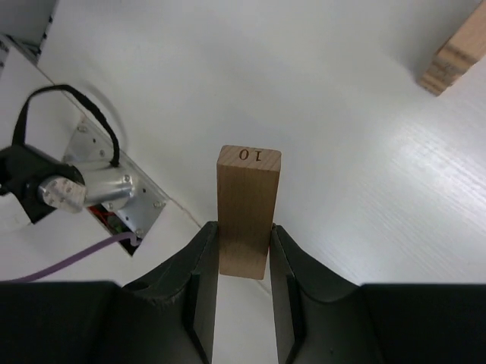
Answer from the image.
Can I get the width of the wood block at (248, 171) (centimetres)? The breadth of the wood block at (248, 171) is about 2.3 centimetres.
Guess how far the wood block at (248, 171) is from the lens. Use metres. The wood block at (248, 171) has a depth from the camera of 0.113 metres.
